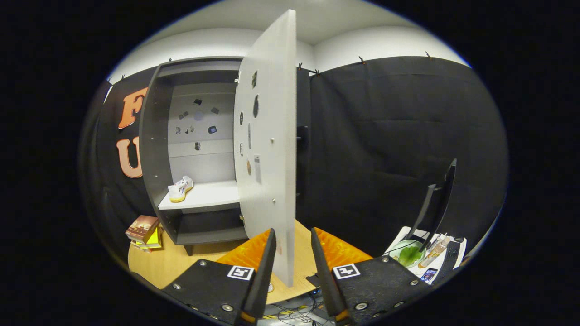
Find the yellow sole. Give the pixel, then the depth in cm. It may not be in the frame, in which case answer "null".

(177,200), 41.6 centimetres

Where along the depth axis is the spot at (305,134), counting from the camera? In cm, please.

119.1 centimetres

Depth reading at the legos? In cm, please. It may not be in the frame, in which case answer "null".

null

